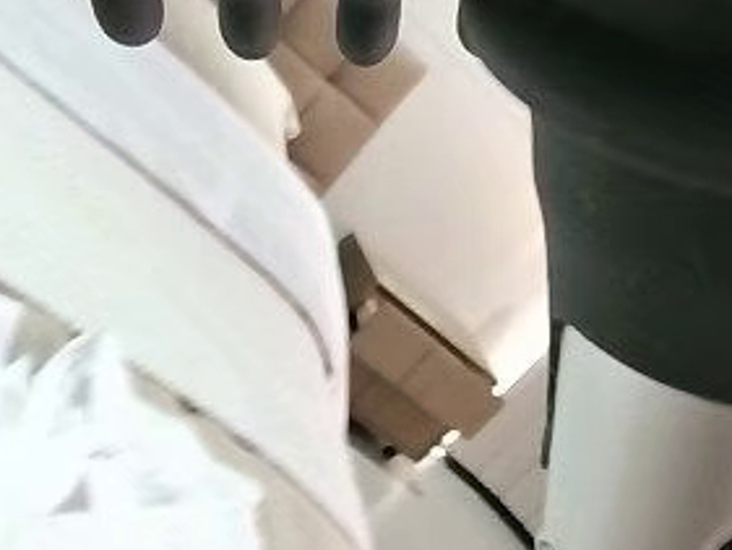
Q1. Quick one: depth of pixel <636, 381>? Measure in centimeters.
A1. 6.6 centimeters.

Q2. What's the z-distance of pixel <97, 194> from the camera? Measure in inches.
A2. 25.3 inches.

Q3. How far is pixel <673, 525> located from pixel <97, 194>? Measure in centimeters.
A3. 62.9 centimeters.

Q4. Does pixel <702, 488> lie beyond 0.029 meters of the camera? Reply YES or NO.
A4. YES.

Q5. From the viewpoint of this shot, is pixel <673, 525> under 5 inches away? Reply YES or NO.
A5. YES.

